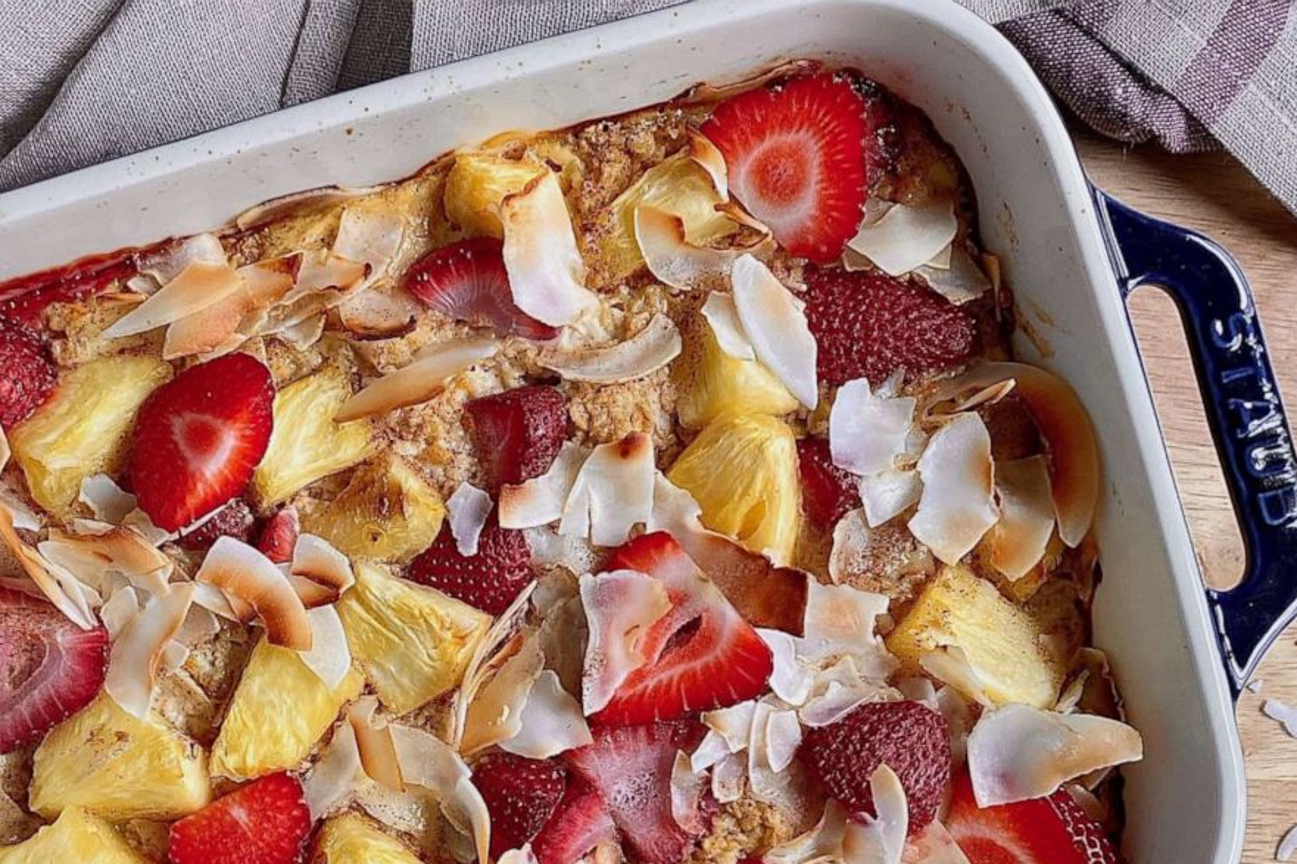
**What's the camera depth reading for the blue dish handle at 1231,426?
1: 18 inches
2: 56 inches
3: 32 inches**
1

**How far into the scene is the spot at 412,826, counting from the camera?
1: 20 inches
2: 29 inches
3: 60 inches
4: 41 inches**
1

**From the viewpoint of this shot, is the spot at 248,290 under 8 inches away?
1: No
2: Yes**
1

**The blue dish handle at 1231,426 is how far from the spot at 741,729?
1: 5 inches
2: 51 inches
3: 11 inches
4: 24 inches**
1

**How far does the camera sit from the spot at 529,530?
1: 11 inches
2: 19 inches**
2

**Would you say the spot at 741,729 sits under 10 inches away from the camera?
1: Yes
2: No**
2

**Distance of the spot at 248,290 relative to the spot at 412,826? Roughly is fine.**
5 inches.

